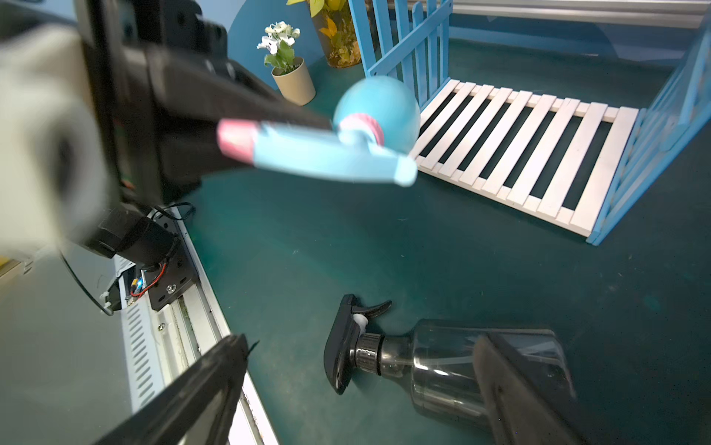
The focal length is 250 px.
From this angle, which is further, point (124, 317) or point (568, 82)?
point (568, 82)

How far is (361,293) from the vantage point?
0.310 metres

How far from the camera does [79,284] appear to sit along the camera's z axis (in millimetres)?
445

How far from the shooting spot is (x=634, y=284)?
243 mm

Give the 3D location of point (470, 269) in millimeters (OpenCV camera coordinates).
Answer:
(136, 65, 293)

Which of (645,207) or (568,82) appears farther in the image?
(568,82)

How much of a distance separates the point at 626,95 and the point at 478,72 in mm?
228

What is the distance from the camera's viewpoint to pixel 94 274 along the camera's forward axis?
462 millimetres

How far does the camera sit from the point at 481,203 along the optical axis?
0.339 metres

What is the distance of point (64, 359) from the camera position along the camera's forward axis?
371 millimetres

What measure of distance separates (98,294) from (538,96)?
0.812m

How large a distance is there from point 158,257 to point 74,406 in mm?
192

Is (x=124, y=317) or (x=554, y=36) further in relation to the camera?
(x=554, y=36)

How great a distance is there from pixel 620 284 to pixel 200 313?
0.502 m

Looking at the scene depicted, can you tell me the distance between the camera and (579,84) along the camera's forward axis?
0.413 metres

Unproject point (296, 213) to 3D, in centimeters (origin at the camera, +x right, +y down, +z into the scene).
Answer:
(-9.8, 0.5, 42.0)

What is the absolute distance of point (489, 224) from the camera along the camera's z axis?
0.318 m

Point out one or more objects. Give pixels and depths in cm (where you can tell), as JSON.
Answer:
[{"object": "teal bottle", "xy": [379, 109]}, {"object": "dark smoky bottle", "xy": [453, 369], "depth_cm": 19.1}]
